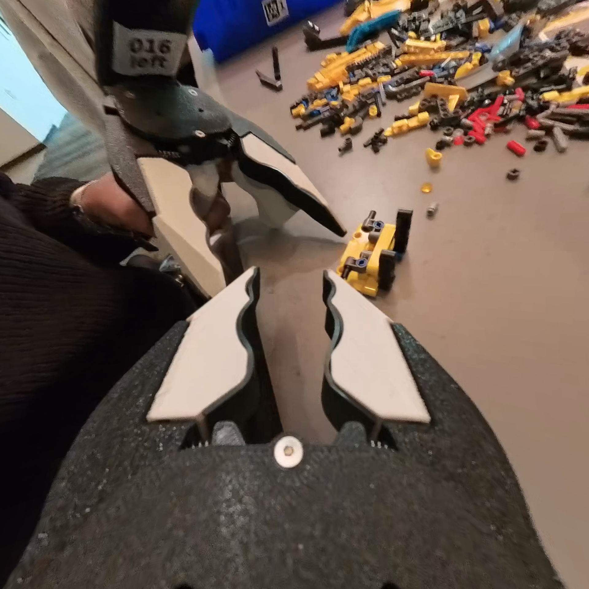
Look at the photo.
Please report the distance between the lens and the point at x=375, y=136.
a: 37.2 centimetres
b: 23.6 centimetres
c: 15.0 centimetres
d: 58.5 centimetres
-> b
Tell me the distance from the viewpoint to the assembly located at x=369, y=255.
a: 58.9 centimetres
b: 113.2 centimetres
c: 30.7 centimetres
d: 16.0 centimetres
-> d
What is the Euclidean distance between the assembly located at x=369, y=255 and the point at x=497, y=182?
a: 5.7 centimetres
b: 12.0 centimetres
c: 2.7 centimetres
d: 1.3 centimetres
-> b
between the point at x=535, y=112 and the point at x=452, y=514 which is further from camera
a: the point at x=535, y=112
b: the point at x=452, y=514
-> a
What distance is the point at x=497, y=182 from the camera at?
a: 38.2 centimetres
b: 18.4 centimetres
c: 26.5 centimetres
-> b
